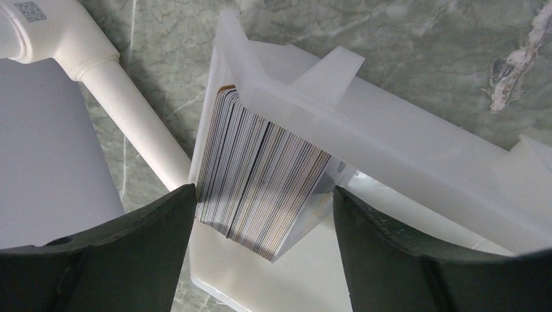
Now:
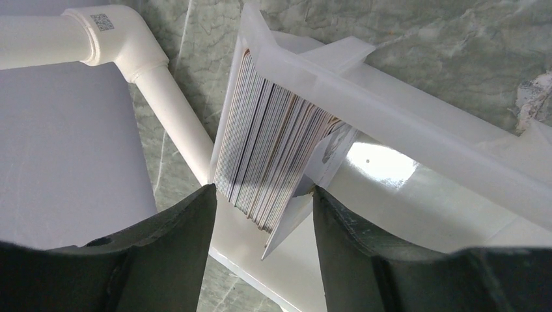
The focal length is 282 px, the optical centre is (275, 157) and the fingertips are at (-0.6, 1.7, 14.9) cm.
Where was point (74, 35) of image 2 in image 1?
out of view
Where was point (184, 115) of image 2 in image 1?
[141, 114]
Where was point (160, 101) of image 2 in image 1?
[113, 99]
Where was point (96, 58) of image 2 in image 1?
[28, 54]
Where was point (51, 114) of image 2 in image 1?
out of view
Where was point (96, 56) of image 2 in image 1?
[27, 52]
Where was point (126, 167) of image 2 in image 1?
[86, 173]
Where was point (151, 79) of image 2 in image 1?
[100, 76]
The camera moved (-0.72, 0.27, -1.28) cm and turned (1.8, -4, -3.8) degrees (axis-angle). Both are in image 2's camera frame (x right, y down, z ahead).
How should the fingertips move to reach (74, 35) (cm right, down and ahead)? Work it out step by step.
In image 1: out of view, so can't triangulate
Depth by eye ≈ 16.3 cm
Right of the camera ≈ -11.8 cm
Down from the camera ≈ -7.2 cm
From the fingertips = (right, down, depth) - fingertips = (-11.8, -7.2, 16.3) - (-0.6, 1.7, 14.9) = (-11.2, -8.9, 1.4) cm
Between the fingers? no
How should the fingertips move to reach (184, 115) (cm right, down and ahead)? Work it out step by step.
In image 1: (141, 114)
Lens distortion: small
With the camera's turn undone = (141, 114) rotated by (-1.8, 4, 3.8) degrees = (168, 116)
Shift in x = 168 - 184 = -16 px
Pixels from centre = 168 - 275 = -107 px
Depth = (focal length × move right - pixels from centre × move ahead) / shift = (282 × (-0.72) - (-107) × (-1.28)) / (-16) = (-203.04 - 136.96) / (-16) = -340 / (-16) = 21.2 cm
Right of the camera = (x - centre x) × depth / focal length = (184 - 275) × 21.2 / 282 = -6.8 cm
Down from the camera = (y - centre y) × depth / focal length = (115 - 157) × 21.2 / 282 = -3.2 cm
From the fingertips = (right, down, depth) - fingertips = (-6.8, -3.2, 21.2) - (-0.6, 1.7, 14.9) = (-6.2, -4.9, 6.3) cm
Between the fingers? no
